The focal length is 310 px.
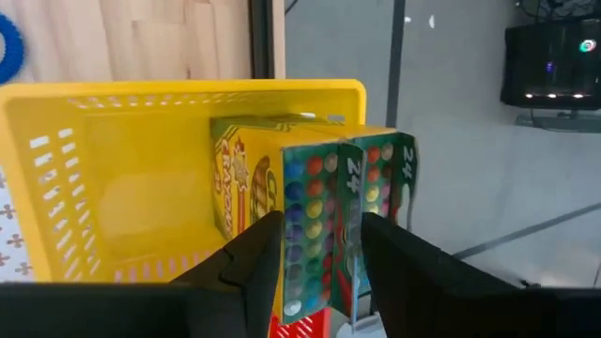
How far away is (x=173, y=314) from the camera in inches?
1.33

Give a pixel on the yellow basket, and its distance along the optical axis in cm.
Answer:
(56, 189), 12.3 cm

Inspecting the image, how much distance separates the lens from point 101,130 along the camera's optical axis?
0.157 meters

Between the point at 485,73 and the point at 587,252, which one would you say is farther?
the point at 587,252

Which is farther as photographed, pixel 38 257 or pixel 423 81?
pixel 423 81

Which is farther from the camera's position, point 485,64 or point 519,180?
point 519,180

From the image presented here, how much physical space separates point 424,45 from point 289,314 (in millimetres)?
1705

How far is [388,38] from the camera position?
1.422 meters

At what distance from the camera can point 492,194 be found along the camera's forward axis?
209.5cm

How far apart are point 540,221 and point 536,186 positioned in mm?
375

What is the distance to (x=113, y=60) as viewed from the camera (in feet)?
0.871

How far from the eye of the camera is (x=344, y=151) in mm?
111

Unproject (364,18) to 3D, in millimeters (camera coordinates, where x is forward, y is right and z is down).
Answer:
(1339, 297, -677)

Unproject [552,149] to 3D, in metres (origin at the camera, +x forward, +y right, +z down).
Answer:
(2.347, 1.993, -0.165)

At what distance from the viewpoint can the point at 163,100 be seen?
0.139 meters

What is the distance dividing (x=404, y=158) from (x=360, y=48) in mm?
1370

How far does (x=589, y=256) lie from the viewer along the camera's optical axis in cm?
313.6

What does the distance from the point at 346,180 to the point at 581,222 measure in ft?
12.763
